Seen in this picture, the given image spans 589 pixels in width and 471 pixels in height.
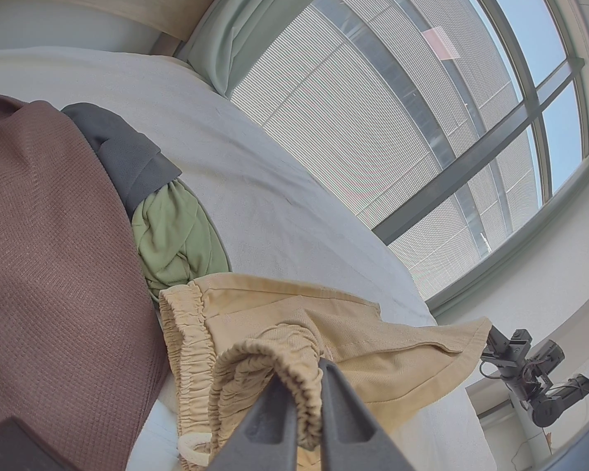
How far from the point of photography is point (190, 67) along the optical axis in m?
0.739

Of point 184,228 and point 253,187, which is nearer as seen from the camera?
point 184,228

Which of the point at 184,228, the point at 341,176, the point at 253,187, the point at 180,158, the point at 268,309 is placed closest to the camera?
the point at 184,228

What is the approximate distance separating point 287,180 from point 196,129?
31.0 cm

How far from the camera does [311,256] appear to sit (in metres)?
0.422

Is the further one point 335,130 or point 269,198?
point 335,130

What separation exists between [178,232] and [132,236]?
42mm

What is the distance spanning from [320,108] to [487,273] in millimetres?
1956

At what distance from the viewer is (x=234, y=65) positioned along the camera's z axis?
0.801 meters

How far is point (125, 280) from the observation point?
12.6cm

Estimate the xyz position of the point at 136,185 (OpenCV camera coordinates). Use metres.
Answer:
(-0.139, -0.045, 0.163)

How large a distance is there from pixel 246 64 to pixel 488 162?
1539 mm

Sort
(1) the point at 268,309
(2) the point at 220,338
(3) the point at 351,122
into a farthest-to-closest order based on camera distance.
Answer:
(3) the point at 351,122 > (1) the point at 268,309 > (2) the point at 220,338

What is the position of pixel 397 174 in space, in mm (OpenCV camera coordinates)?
(681, -413, 1309)

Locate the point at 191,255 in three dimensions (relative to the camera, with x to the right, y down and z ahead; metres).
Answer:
(-0.091, 0.017, 0.179)

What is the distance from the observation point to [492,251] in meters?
1.501

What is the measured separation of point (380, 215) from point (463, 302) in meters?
1.249

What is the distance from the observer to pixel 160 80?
17.55 inches

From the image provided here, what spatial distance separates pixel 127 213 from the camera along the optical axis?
6.02 inches

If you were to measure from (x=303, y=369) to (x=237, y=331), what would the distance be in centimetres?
12.4

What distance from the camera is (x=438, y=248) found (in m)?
1.551

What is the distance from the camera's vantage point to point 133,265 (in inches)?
5.38

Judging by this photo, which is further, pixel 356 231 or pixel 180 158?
pixel 356 231
